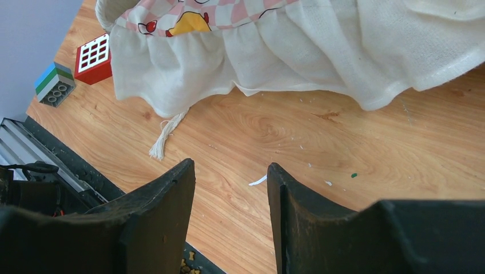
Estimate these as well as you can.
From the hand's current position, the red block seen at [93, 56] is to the left.
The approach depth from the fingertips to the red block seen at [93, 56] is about 29 centimeters.
